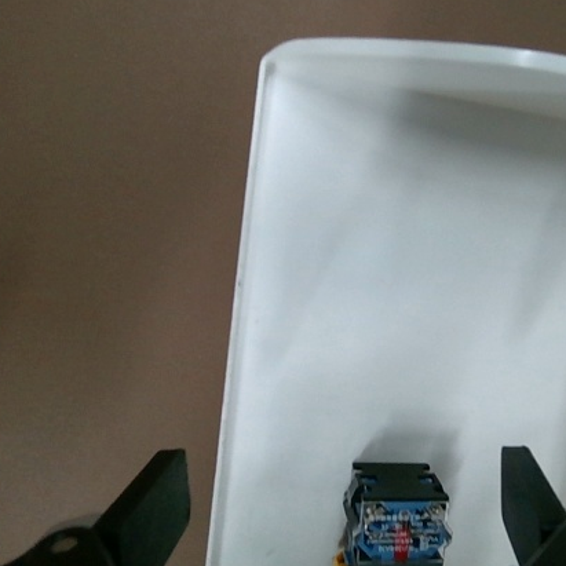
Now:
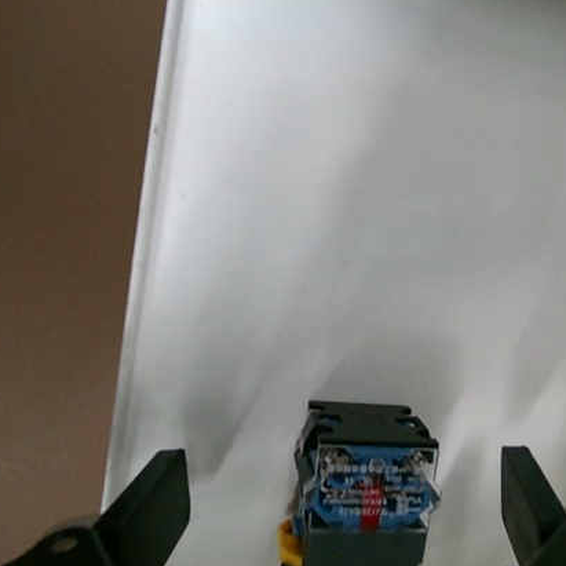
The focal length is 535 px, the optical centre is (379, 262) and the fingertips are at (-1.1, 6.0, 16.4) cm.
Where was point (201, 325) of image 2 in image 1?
[273, 412]
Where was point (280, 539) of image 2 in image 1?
out of view
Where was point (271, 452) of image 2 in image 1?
[326, 502]
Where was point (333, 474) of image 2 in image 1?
[373, 522]
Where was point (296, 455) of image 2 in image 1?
[345, 504]
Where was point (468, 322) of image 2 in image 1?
[471, 400]
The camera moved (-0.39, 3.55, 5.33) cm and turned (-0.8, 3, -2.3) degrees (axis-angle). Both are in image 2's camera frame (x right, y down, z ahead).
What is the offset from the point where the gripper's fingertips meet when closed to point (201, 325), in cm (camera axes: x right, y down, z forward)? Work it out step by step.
Match in image 1: (273, 412)
Lens distortion: small
Without the rotation = (273, 412) rotated by (0.8, -3, 2.3) degrees = (238, 401)
Shift in y = 401 − 325 = 76 px
Pixels from centre = 401 − 262 = 139 px
Depth = (focal length × move down − pixels from centre × move ahead) / shift = (535 × 3.55 − 139 × 5.33) / 76 = (1899.25 − 740.87) / 76 = 1158.38 / 76 = 15.2 cm
Right of the camera = (x − centre x) × depth / focal length = (201 − 379) × 15.2 / 535 = -5.1 cm
Down from the camera = (y − centre y) × depth / focal length = (325 − 262) × 15.2 / 535 = 1.8 cm
Offset = (right, down, depth) − fingertips = (-5.1, 1.8, 15.2) − (-1.1, 6.0, 16.4) = (-4.0, -4.2, -1.2) cm
Between the fingers? no
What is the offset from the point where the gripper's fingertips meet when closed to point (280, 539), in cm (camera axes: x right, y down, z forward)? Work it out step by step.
Match in image 1: out of view, so can't triangulate
Depth by eye ≈ 15.3 cm
Right of the camera = (x − centre x) × depth / focal length = (280 − 379) × 15.3 / 535 = -2.8 cm
Down from the camera = (y − centre y) × depth / focal length = (539 − 262) × 15.3 / 535 = 7.9 cm
Offset = (right, down, depth) − fingertips = (-2.8, 7.9, 15.3) − (-1.1, 6.0, 16.4) = (-1.7, 1.9, -1.1) cm
Between the fingers? no
